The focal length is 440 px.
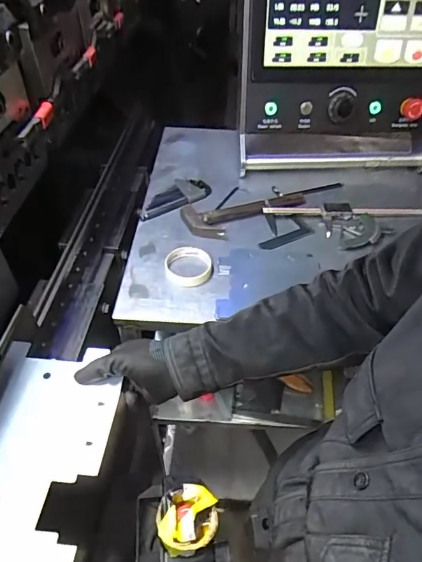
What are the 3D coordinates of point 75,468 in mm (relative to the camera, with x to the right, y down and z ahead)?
(-147, 203, 458)

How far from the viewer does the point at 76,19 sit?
2.250 ft

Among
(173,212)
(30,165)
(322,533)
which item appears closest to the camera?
(322,533)

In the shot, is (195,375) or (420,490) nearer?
(420,490)

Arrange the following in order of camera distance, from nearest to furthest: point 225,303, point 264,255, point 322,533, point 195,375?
point 322,533 → point 195,375 → point 225,303 → point 264,255

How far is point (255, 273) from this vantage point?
77.8cm

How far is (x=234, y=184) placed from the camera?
0.981 metres

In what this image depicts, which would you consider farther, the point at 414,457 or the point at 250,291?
the point at 250,291

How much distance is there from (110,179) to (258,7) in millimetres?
438

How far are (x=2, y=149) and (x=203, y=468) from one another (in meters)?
1.159

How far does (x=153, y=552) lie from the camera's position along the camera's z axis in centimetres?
134.1

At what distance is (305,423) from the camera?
921 millimetres

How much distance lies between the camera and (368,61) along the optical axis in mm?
911

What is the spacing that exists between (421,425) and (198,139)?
0.939 metres

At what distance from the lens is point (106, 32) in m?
0.797

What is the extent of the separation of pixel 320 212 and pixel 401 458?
26.40 inches

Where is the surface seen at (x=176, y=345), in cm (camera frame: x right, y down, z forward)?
(-4.1, 7.8, 51.7)

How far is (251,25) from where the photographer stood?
34.46 inches

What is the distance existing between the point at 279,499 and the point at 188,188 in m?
0.667

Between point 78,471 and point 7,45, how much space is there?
45.7 cm

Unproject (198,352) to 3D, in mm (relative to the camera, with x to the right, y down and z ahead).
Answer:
(-14, 85, 504)

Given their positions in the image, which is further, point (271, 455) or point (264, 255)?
point (271, 455)

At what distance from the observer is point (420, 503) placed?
0.264 meters
